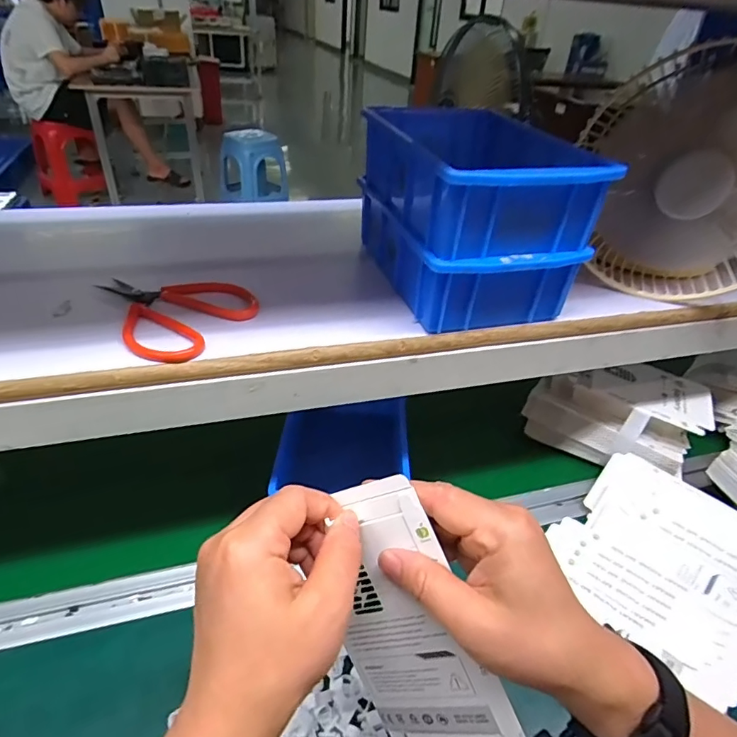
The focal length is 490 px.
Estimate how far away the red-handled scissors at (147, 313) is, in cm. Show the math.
Edge pixels: (97, 287), (250, 292)
Actual size across the line of sight ~ 11.6 cm
Apparent size = sqrt((250 - 97)**2 + (292 - 287)**2) = 153 px
Depth = focal length * actual size / apparent size = 490 * 11.6 / 153 = 37.2 cm
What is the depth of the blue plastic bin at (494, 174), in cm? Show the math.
Edge pixels: (364, 169), (623, 178)
Actual size across the line of sight ~ 20.9 cm
Apparent size = sqrt((623 - 364)**2 + (178 - 169)**2) = 259 px
Depth = focal length * actual size / apparent size = 490 * 20.9 / 259 = 39.5 cm
